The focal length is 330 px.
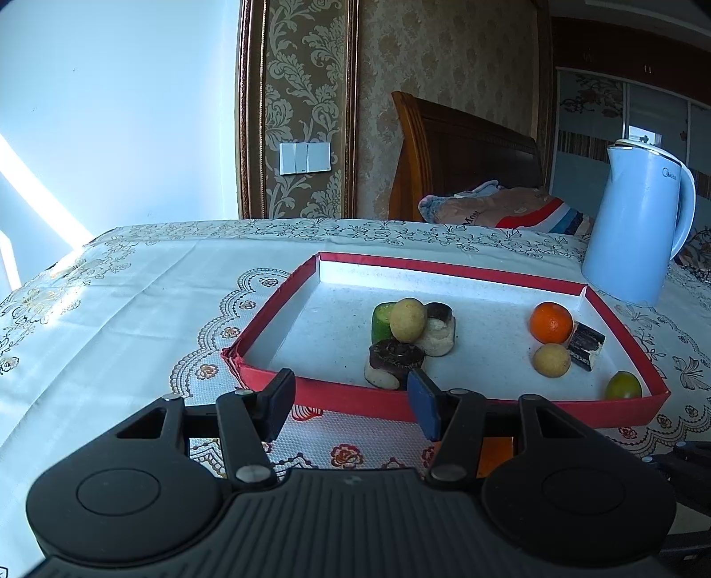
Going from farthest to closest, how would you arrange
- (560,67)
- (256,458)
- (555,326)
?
(560,67) → (555,326) → (256,458)

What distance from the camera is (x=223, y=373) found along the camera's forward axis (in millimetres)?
232

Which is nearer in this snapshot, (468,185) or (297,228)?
(297,228)

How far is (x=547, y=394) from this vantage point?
214 millimetres

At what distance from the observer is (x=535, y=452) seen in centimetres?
6.0

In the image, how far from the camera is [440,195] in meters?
1.25

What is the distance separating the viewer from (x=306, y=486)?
0.06m

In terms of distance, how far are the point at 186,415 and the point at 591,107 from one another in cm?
397.5

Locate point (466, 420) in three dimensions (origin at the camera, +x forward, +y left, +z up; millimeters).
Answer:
(81, -31, -33)

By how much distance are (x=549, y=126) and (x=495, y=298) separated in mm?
3145

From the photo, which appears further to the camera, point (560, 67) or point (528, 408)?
point (560, 67)

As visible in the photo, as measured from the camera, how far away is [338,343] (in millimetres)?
271

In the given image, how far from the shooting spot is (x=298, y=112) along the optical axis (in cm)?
82.5

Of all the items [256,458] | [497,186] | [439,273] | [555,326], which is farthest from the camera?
[497,186]

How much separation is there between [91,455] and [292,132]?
0.93 meters

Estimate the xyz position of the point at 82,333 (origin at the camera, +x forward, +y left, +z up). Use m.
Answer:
(0.255, 0.273, -0.038)

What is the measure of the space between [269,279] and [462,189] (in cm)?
125.5

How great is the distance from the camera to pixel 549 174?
277.9cm

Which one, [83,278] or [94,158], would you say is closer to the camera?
[83,278]

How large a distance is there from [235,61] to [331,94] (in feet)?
1.06

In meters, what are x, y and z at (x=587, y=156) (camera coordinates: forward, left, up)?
(2.630, -2.487, 1.472)

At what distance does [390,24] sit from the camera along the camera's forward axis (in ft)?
3.12

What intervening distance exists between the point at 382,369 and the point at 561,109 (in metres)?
3.88
